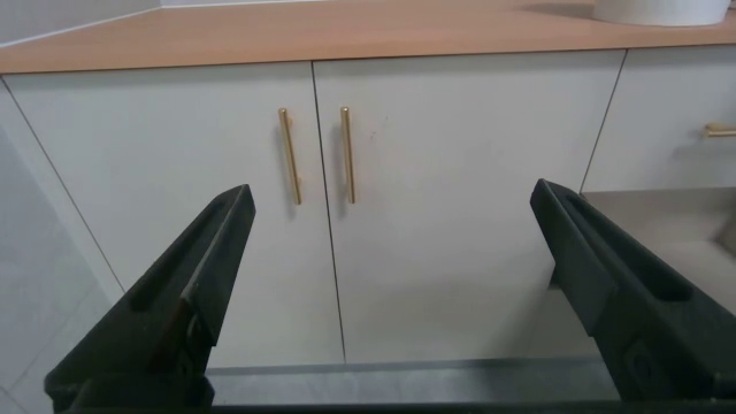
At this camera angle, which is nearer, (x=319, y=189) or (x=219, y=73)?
(x=219, y=73)

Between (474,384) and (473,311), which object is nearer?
(473,311)

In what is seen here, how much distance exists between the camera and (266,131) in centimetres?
51.0

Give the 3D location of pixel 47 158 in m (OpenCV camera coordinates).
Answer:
(-0.454, -0.079, 0.528)

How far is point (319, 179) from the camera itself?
0.555 meters

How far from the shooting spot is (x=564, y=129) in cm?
52.2

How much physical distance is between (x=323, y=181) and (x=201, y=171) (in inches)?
6.94

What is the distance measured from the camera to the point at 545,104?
0.499 metres

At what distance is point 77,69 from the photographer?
45.4cm

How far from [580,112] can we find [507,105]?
0.104 m

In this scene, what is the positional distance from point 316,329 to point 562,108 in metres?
0.582

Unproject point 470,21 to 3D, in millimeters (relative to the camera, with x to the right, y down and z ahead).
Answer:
(157, -291, 564)

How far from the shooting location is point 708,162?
563 millimetres

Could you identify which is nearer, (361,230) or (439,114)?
(439,114)

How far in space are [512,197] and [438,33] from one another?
0.267 m

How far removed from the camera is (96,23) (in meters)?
0.669

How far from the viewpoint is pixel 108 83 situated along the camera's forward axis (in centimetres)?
46.8

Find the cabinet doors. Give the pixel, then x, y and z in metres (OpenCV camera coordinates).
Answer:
[316,173], at (-0.073, -0.059, 0.549)
